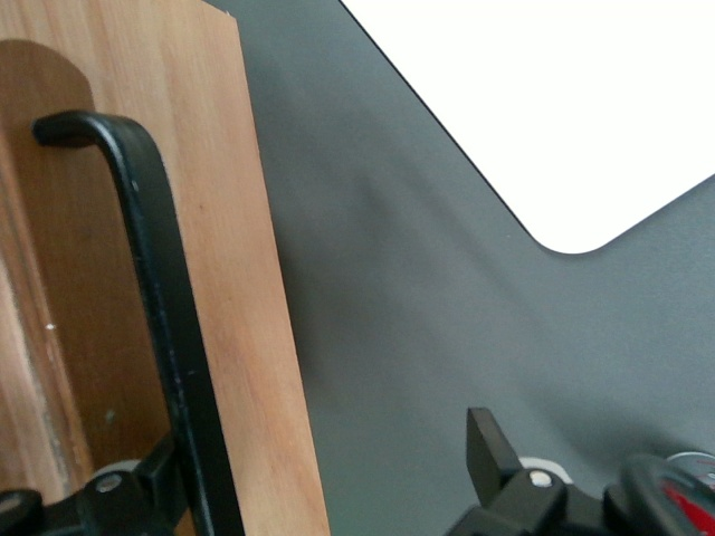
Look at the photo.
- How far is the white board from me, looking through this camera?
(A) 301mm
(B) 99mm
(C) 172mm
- A
